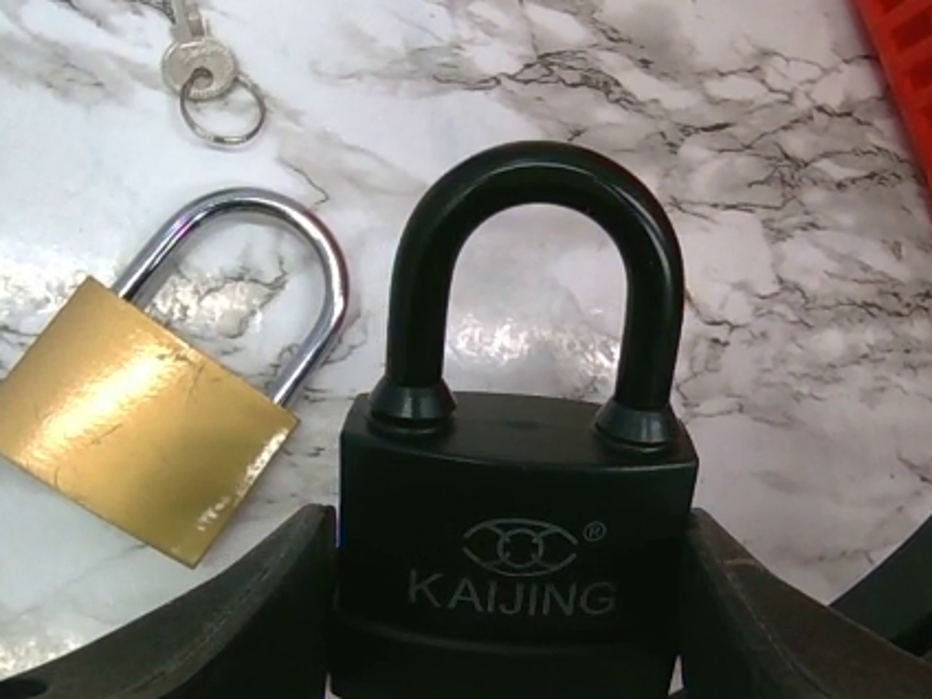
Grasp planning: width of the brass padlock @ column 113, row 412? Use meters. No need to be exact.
My estimate is 0.06 m.
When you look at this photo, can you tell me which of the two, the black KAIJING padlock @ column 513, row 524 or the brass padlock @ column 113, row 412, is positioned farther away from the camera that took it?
The farther one is the brass padlock.
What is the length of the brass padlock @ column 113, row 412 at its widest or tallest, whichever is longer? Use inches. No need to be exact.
It's 4 in long.
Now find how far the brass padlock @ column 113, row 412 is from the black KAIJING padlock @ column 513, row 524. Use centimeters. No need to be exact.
Roughly 15 cm in a straight line.
